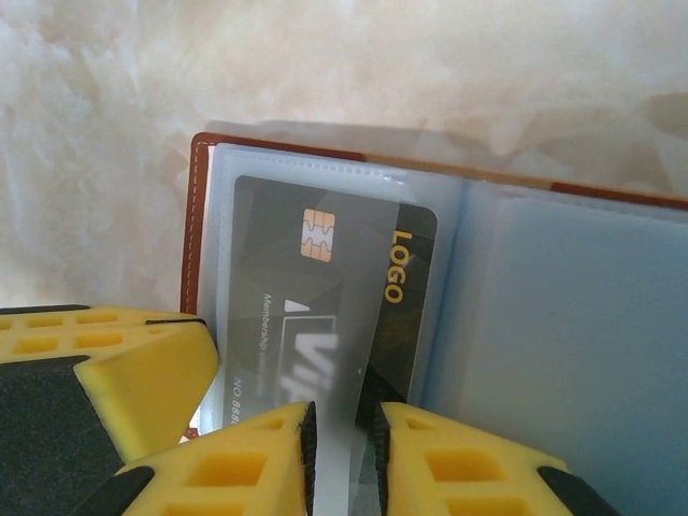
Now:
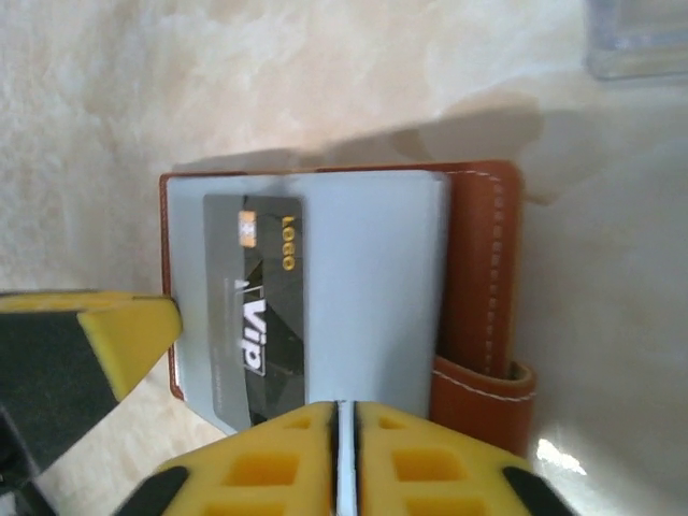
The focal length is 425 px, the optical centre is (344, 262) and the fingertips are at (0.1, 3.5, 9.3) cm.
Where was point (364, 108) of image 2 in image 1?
[595, 51]
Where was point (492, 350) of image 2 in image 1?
out of view
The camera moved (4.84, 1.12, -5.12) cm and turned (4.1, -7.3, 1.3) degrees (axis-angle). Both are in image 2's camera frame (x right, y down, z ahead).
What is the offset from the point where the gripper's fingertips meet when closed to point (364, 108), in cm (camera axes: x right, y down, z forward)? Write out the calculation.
Same point in image 1: (595, 51)
Lens distortion: small
Corrected for the turn = (595, 51) rotated by (-4.1, 7.3, -1.3) degrees = (659, 65)
Shift in x = 659 − 364 = 295 px
Pixels from centre = 659 − 344 = 315 px
Depth = (focal length × move right − pixels from centre × move ahead) / shift = (425 × 4.84 − 315 × (-5.12)) / 295 = (2057 − (-1612.8)) / 295 = 3669.8 / 295 = 12.4 cm
Right of the camera = (x − centre x) × depth / focal length = (364 − 344) × 12.4 / 425 = 0.6 cm
Down from the camera = (y − centre y) × depth / focal length = (108 − 262) × 12.4 / 425 = -4.5 cm
Offset = (right, down, depth) − fingertips = (0.6, -4.5, 12.4) − (0.1, 3.5, 9.3) = (0.5, -8.0, 3.1) cm
Between the fingers? no
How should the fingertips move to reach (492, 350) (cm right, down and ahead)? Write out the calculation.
Same point in image 1: out of view, so can't triangulate
Depth by eye ≈ 9.0 cm
Right of the camera = (x − centre x) × depth / focal length = (492 − 344) × 9.0 / 425 = 3.1 cm
Down from the camera = (y − centre y) × depth / focal length = (350 − 262) × 9.0 / 425 = 1.9 cm
Offset = (right, down, depth) − fingertips = (3.1, 1.9, 9.0) − (0.1, 3.5, 9.3) = (3.0, -1.6, -0.3) cm
Between the fingers? maybe
